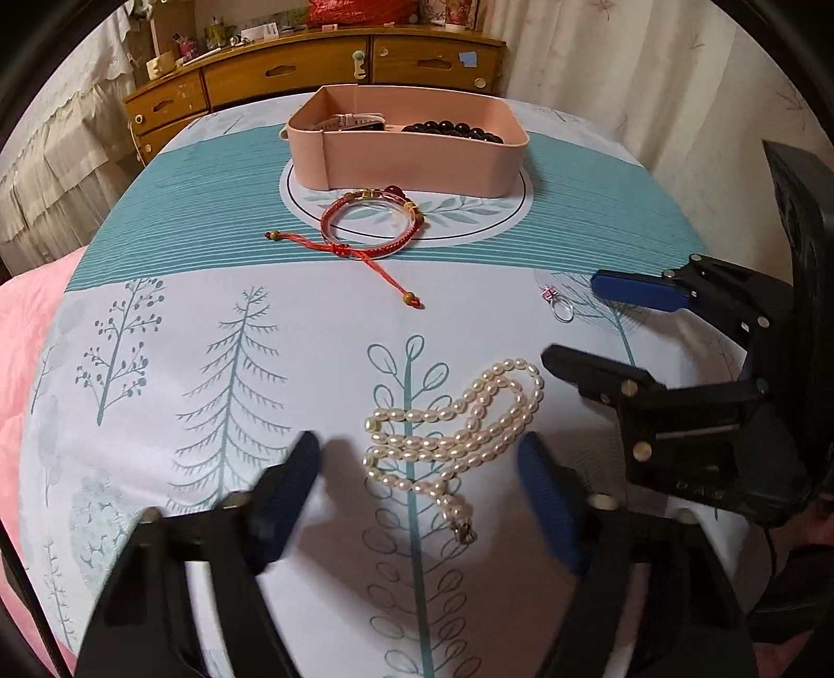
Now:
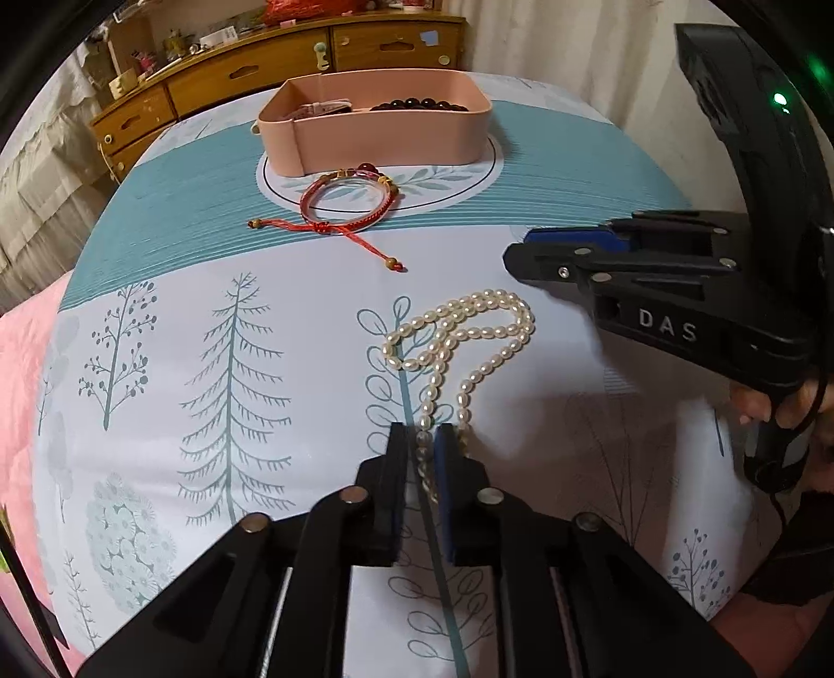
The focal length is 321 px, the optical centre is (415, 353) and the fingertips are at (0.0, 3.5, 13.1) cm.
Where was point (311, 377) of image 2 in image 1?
[314, 410]
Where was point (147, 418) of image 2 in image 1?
[141, 422]
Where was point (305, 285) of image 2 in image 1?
[317, 309]
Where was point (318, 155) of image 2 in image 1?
[345, 170]
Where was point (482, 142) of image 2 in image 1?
[513, 176]
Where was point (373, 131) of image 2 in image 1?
[404, 153]
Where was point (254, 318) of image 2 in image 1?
[261, 338]
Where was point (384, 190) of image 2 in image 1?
[409, 217]
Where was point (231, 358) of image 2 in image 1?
[233, 375]
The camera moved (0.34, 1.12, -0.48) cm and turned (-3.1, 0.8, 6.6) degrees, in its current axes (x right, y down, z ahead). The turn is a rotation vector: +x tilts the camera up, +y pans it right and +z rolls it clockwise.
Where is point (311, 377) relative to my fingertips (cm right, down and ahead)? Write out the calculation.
Match in image 1: (314, 410)
Lens distortion: small
With the camera's turn undone = (314, 410) rotated by (3.1, -0.8, -6.6) degrees = (316, 404)
Disparity in y = 404 − 377 = 27 px
Pixels from centre = 404 − 353 = 51 px
Depth = (focal length × move down − pixels from centre × move ahead) / disparity = (321 × 1.12 − 51 × (-0.48)) / 27 = (359.52 − (-24.48)) / 27 = 384 / 27 = 14.2 cm
Right of the camera = (x − centre x) × depth / focal length = (311 − 415) × 14.2 / 321 = -4.6 cm
Down from the camera = (y − centre y) × depth / focal length = (377 − 353) × 14.2 / 321 = 1.1 cm
From the fingertips = (right, down, depth) − fingertips = (-4.6, 1.1, 14.2) − (0.0, 3.5, 13.1) = (-4.6, -2.4, 1.1) cm
Would the fingertips close on that exact spot? no
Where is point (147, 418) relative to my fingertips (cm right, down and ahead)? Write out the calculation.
Match in image 1: (141, 422)
Lens distortion: too large to triangulate
Depth by eye ≈ 12.5 cm
Right of the camera ≈ -14.3 cm
Down from the camera ≈ 3.5 cm
From the fingertips = (right, down, depth) − fingertips = (-14.3, 3.5, 12.5) − (0.0, 3.5, 13.1) = (-14.3, 0.0, -0.6) cm
Would the fingertips close on that exact spot? no
